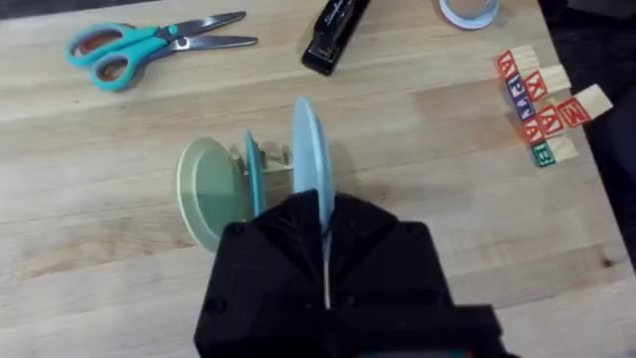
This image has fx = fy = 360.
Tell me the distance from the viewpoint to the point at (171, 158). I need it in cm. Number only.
42
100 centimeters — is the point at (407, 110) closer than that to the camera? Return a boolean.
true
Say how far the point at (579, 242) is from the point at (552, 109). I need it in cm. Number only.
16
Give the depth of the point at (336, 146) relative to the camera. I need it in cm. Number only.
44
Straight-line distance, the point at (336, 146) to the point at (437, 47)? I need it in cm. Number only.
19
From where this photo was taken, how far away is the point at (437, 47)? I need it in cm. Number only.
48
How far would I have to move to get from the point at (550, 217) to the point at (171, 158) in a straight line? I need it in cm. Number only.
46
